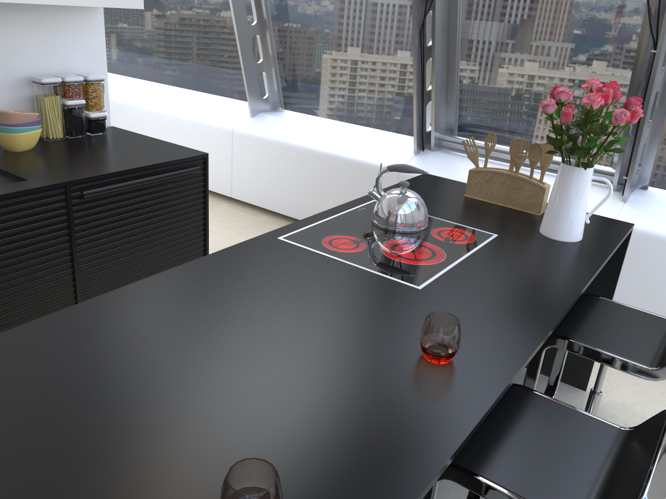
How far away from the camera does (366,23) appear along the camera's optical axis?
4.12 m

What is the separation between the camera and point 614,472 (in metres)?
1.27

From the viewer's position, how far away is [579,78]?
3.48m

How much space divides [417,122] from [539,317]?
2.50m

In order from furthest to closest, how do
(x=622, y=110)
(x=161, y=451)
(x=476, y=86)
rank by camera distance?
(x=476, y=86) > (x=622, y=110) > (x=161, y=451)

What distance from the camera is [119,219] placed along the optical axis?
276 centimetres

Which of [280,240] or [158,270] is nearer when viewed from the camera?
[280,240]

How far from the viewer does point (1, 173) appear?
101 inches

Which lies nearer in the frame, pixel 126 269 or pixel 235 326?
pixel 235 326

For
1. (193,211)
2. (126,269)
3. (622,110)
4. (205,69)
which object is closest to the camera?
(622,110)

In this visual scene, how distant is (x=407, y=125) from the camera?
4375 millimetres

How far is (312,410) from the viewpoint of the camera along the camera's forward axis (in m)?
1.22

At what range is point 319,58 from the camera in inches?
178

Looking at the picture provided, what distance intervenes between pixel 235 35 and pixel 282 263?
3606 millimetres

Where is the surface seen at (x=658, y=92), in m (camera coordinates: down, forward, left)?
(-0.85, 3.21, -1.77)

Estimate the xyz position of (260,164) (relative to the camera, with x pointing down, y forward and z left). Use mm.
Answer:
(-667, 4672, 570)

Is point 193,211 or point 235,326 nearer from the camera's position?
point 235,326

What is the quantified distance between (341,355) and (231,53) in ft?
13.8

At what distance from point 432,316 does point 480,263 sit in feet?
2.07

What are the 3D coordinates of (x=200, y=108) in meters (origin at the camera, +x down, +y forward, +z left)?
(-1.22, 5.14, 1.15)

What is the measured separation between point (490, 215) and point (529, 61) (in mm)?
1585

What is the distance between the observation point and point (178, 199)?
3018 mm

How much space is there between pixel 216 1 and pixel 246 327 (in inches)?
161
